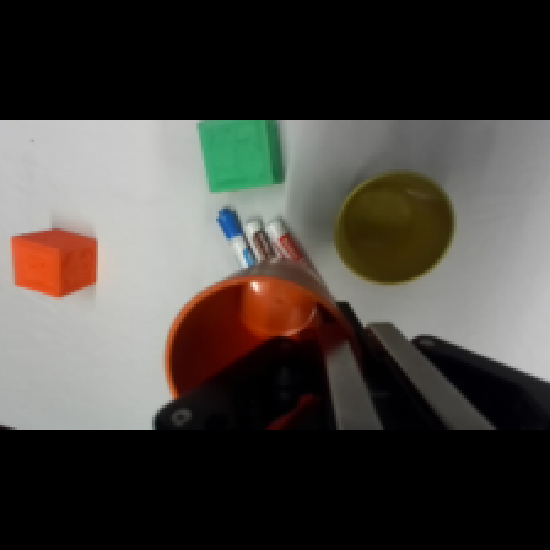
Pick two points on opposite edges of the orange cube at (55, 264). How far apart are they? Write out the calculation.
True size ≈ 7.1 cm
Opposite edges: (55, 232), (55, 295)
Apparent size = 295 − 232 = 63 px
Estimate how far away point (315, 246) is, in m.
0.30
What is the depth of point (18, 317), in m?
0.40
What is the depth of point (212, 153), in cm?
24.0
